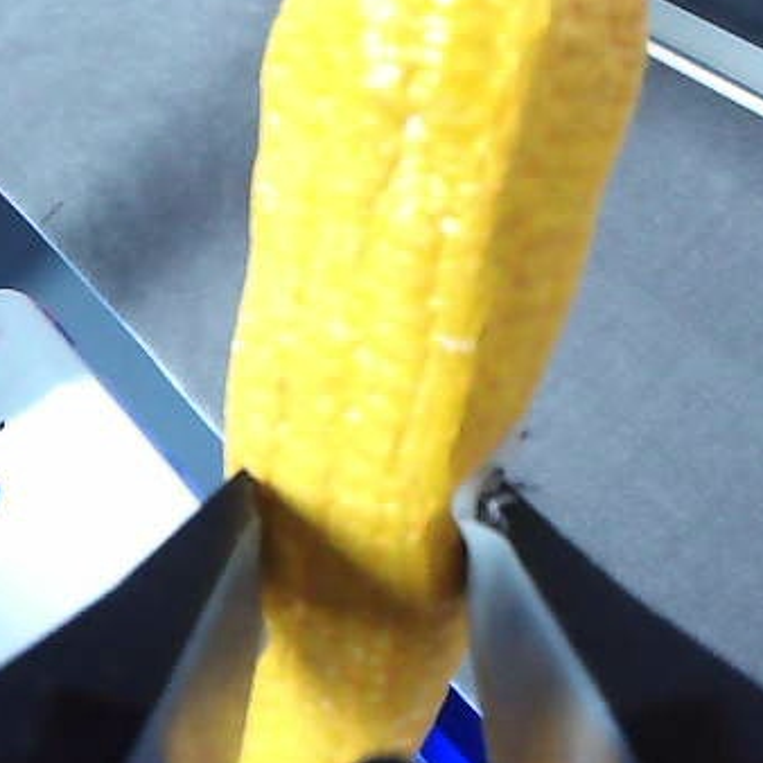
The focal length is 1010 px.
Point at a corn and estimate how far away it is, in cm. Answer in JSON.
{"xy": [411, 281], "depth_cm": 10.4}
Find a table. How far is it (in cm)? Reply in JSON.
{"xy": [759, 418], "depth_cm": 42.0}
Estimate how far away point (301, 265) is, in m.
0.11
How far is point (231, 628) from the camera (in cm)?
8.9
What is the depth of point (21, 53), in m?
0.67
